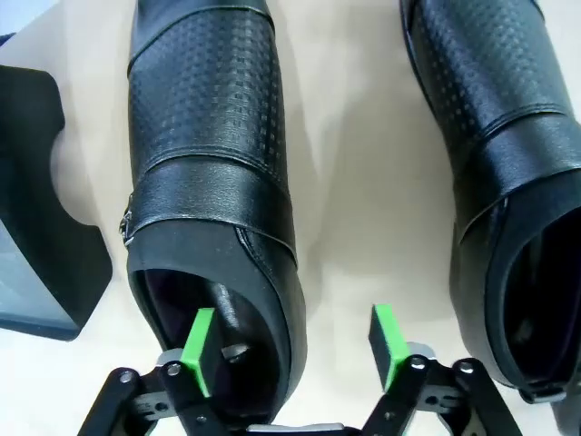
depth from camera for the stand seen at (36, 228)
161 millimetres
Which of these two is further from the camera: the point at (223, 59), the point at (123, 94)?
the point at (123, 94)
Looking at this photo, what's the depth of the point at (437, 101)?
136 millimetres
please estimate depth for the point at (112, 61)
173 millimetres
Report the depth value at the point at (172, 40).
137 millimetres
In terms of distance to the camera, which is greater: the point at (320, 193) or the point at (574, 200)?
the point at (320, 193)
